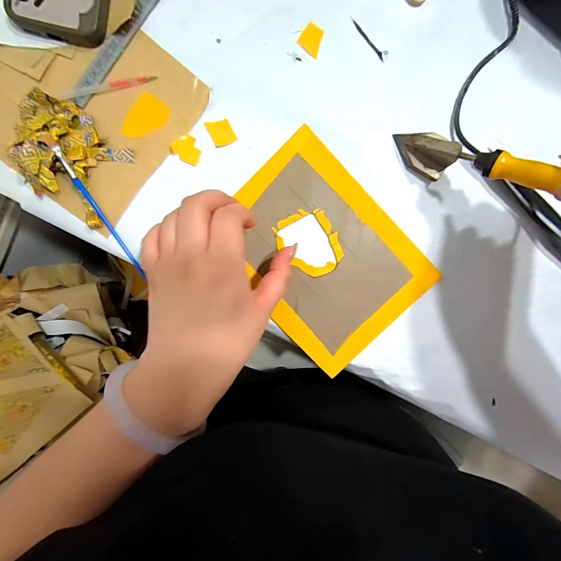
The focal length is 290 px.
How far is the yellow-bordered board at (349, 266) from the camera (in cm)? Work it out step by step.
Edge pixels: (250, 177), (387, 328)
Actual size: about 19.5 cm
Size in pixels = sqrt((387 - 250)^2 + (328 - 177)^2) = 204 px
Distance = focal length * actual size / size in pixels = 290 * 19.5 / 204 = 27.7 cm
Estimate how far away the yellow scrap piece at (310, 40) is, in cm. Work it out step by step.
Edge pixels: (310, 22), (316, 59)
Actual size: about 3.4 cm
Size in pixels = sqrt((316 - 310)^2 + (59 - 22)^2) = 37 px
Distance = focal length * actual size / size in pixels = 290 * 3.4 / 37 = 26.6 cm
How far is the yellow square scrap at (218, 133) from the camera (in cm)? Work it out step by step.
Edge pixels: (214, 121), (227, 145)
Actual size: about 2.6 cm
Size in pixels = sqrt((227 - 214)^2 + (145 - 121)^2) = 27 px
Distance = focal length * actual size / size in pixels = 290 * 2.6 / 27 = 27.9 cm
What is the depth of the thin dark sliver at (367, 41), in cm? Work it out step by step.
Edge pixels: (351, 18), (384, 60)
Actual size: about 4.8 cm
Size in pixels = sqrt((384 - 351)^2 + (60 - 18)^2) = 53 px
Distance = focal length * actual size / size in pixels = 290 * 4.8 / 53 = 26.3 cm
